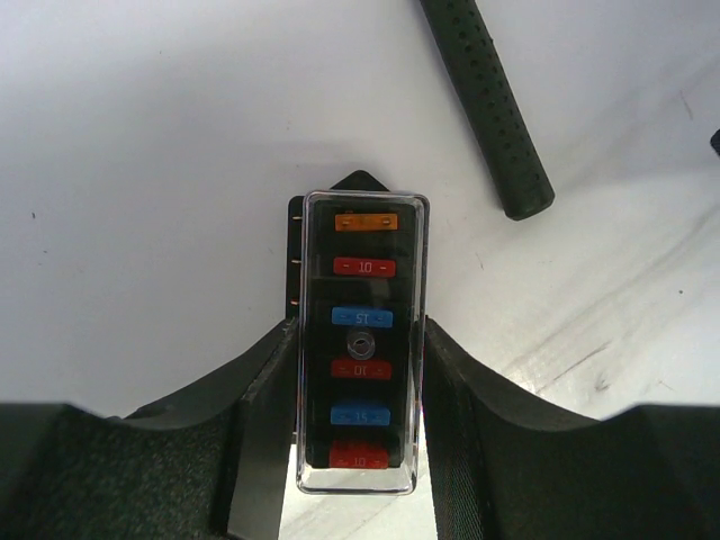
As seen in the photo, which lies farther from the camera: the fuse box located at x=362, y=338 or the black dimpled handle located at x=486, y=107?
Answer: black dimpled handle
Depth-wise, which is further back, the point at x=615, y=367 or the point at x=56, y=223?
Answer: point at x=615, y=367
Report the depth value at the point at x=603, y=179. Report lengths in inches. Number only.
Answer: 6.8
From this vantage point, how far off is the point at x=266, y=167 in inches? Number only.
Answer: 6.3
